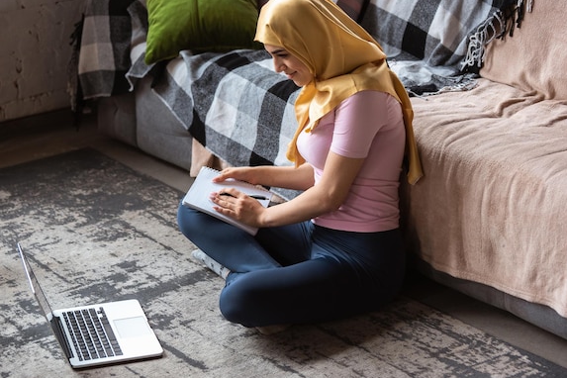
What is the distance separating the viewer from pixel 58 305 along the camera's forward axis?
252 centimetres

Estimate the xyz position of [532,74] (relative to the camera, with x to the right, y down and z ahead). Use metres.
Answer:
(0.76, -0.35, 2.88)

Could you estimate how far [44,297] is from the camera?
7.59ft

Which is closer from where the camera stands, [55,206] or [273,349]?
[273,349]

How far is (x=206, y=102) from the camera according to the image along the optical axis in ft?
10.5

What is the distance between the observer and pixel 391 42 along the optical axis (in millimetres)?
3303

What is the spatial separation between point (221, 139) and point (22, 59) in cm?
119

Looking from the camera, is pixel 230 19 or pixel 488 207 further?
pixel 230 19

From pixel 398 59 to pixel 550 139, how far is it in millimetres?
879

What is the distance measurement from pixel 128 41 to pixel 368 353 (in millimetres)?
1819

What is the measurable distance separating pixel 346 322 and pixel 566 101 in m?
0.97

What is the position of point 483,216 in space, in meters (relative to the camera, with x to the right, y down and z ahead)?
(0.50, 0.07, 2.35)

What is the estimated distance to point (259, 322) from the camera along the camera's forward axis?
90.7 inches

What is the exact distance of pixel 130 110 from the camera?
365 cm

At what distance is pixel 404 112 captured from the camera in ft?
7.92

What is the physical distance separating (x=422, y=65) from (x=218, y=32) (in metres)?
0.77

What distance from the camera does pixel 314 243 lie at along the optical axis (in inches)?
97.6

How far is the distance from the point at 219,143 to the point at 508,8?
3.38 ft

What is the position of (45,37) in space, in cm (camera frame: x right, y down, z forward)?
(-99, -63, 389)

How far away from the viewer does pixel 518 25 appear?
2926 millimetres
